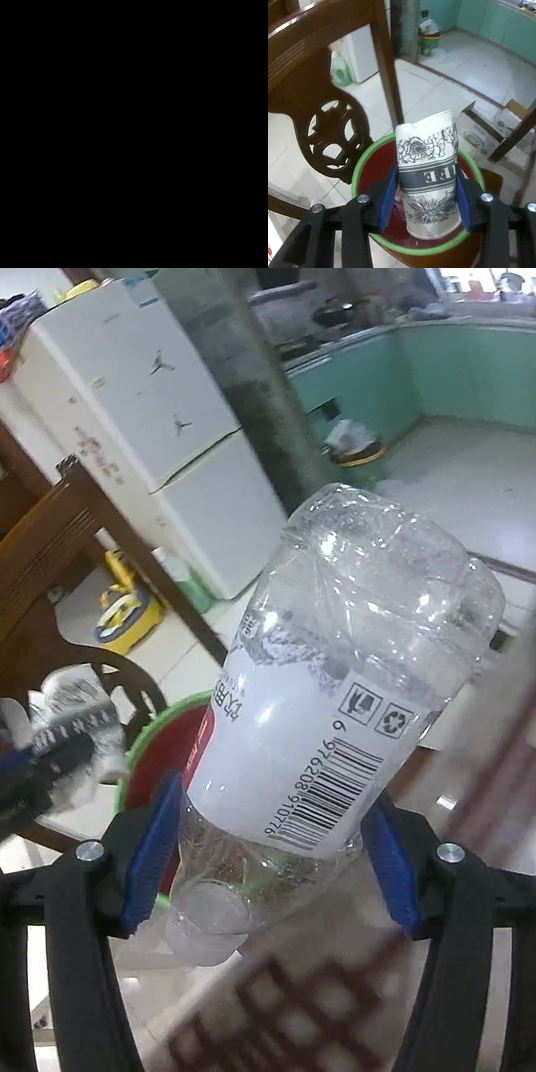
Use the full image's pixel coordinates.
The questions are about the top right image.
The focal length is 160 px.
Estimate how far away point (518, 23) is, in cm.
164.0
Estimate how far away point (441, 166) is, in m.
0.098
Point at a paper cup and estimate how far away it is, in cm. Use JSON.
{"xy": [428, 180], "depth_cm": 9.7}
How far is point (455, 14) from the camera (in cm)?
205.0
